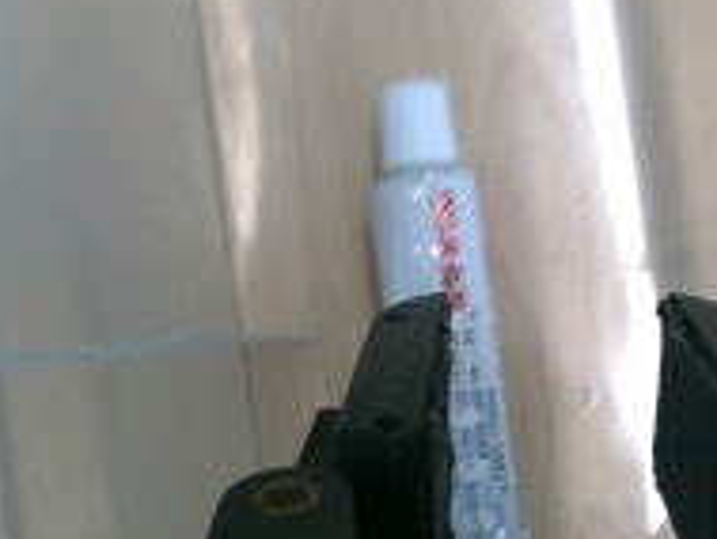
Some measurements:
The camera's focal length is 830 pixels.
Query: Estimate, in the real 3D scene, the distance from the spot at pixel 202,370 to the spot at pixel 548,100.
A: 0.042 metres
B: 0.089 metres
C: 0.410 metres
D: 0.191 metres
Result: B
Query: depth of the spot at pixel 202,370
A: 0.347 metres
B: 0.173 metres
C: 0.492 metres
D: 0.245 metres
Result: B
Query: Give me the depth of the spot at pixel 548,100.
A: 0.167 metres
B: 0.366 metres
Result: A
Query: what's the real distance the spot at pixel 331,9 to the spot at pixel 620,172
A: 0.068 metres
B: 0.146 metres
C: 0.099 metres
Result: A
Query: What depth would a depth sensor at the camera report for the spot at pixel 58,362?
A: 0.176 metres
B: 0.098 metres
C: 0.567 metres
D: 0.316 metres
Result: A
Query: Tell me the distance between the camera and the spot at pixel 301,396.
A: 0.113 metres
B: 0.050 metres
C: 0.075 metres
D: 0.170 metres
Result: D
Query: Compute the depth of the spot at pixel 331,9 in camera coordinates.
A: 0.258 metres
B: 0.173 metres
C: 0.386 metres
Result: B
Query: Looking at this photo, what's the depth of the spot at pixel 658,55?
A: 0.102 metres
B: 0.165 metres
Result: B
